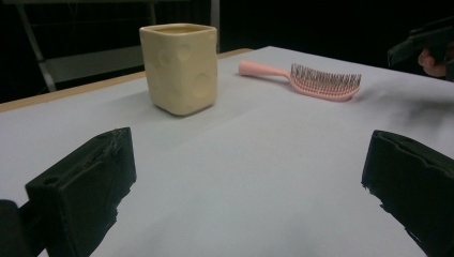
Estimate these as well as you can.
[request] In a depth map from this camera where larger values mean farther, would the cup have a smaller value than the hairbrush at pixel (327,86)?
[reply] yes
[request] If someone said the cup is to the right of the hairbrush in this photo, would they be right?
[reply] no
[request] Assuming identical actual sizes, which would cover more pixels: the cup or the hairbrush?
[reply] the cup
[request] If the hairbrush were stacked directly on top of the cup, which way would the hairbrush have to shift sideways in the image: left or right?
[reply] left
